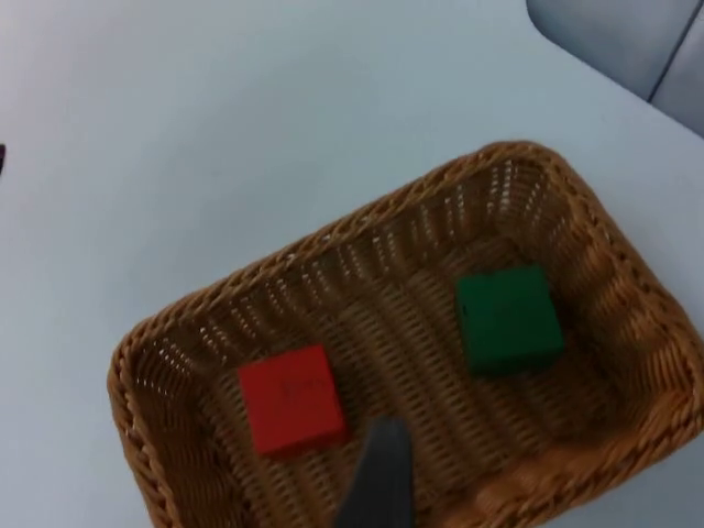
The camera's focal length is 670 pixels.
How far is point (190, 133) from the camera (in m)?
0.503
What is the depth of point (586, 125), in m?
0.472
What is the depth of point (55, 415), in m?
0.436
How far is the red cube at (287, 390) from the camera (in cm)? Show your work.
True span ≈ 5.4 cm
Edge pixels: (278, 355), (304, 450)
Span in the image = √((304 - 278)² + (450 - 355)²) = 98 px
Distance from the camera = focal length · true span / span in the image = 670 · 5.4 / 98 = 36.9 cm
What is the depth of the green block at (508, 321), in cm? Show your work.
True span ≈ 5.8 cm
Edge pixels: (499, 272), (518, 370)
Span in the image = √((518 - 499)² + (370 - 272)²) = 100 px
Distance from the camera = focal length · true span / span in the image = 670 · 5.8 / 100 = 38.9 cm
